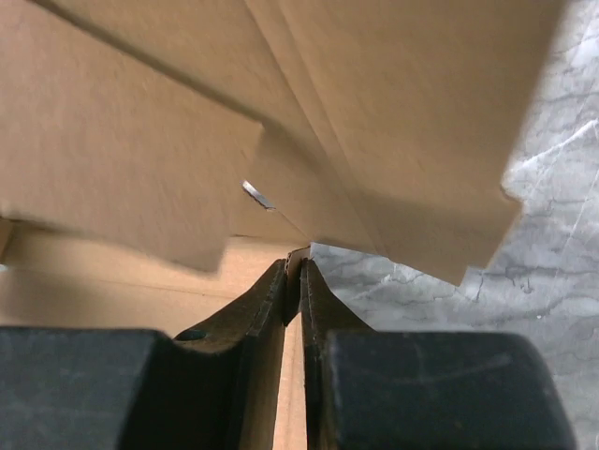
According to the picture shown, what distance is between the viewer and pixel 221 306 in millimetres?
190

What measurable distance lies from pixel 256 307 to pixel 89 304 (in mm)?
166

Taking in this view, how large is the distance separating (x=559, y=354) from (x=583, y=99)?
0.11 meters

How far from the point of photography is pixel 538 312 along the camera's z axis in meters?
0.15

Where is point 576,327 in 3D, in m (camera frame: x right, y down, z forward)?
(0.111, 0.043, 0.149)

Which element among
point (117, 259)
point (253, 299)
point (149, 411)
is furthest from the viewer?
point (117, 259)

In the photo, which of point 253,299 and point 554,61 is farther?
point 554,61

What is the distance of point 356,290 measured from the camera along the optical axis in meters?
0.17

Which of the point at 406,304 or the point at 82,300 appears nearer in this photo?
the point at 406,304

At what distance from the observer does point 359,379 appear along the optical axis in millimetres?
31

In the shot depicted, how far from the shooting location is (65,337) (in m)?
0.03

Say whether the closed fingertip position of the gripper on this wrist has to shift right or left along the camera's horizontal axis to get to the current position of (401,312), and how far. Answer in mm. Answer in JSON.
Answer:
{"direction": "right", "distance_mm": 49}

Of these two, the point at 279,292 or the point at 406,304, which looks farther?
the point at 406,304

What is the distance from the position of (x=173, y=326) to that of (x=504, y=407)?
0.632ft

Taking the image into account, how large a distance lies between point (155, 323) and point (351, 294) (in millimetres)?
108

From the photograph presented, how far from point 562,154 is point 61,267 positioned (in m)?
0.27

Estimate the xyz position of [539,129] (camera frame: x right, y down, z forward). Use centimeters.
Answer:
(9.9, -4.0, 15.4)

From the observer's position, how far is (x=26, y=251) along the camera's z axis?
0.737 ft

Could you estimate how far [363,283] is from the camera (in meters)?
0.17

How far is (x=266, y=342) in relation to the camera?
89mm

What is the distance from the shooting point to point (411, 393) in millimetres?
30

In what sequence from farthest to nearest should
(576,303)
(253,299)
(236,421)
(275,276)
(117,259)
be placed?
(117,259) > (576,303) > (275,276) > (253,299) > (236,421)

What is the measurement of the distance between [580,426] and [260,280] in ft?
0.47

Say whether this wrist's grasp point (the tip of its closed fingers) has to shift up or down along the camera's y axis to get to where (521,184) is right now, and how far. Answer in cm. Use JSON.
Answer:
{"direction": "up", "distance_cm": 3.5}

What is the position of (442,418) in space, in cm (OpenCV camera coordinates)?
(1.1, 1.6, 2.9)

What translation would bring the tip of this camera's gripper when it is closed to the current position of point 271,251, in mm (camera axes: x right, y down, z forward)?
(-12, -4, 34)

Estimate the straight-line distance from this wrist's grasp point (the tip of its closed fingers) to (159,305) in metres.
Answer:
0.09
